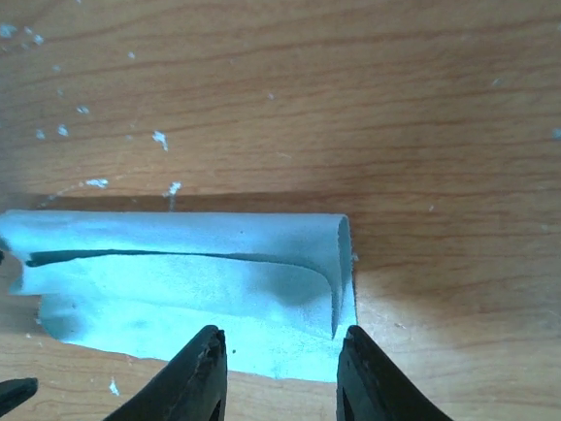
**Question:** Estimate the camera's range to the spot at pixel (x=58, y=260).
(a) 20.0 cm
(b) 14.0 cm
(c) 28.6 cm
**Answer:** b

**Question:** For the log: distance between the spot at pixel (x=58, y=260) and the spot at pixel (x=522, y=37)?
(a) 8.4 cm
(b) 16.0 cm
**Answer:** b

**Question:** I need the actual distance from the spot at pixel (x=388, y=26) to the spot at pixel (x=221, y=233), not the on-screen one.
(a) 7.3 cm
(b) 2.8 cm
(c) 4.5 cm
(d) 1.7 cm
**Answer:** a

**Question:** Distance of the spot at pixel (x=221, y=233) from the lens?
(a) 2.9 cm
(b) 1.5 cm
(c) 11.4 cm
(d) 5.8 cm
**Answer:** c

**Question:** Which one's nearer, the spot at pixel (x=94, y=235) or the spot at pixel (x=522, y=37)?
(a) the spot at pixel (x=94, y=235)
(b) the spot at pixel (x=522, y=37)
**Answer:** b

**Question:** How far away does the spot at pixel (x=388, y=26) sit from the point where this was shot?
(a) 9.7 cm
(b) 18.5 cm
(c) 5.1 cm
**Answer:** a

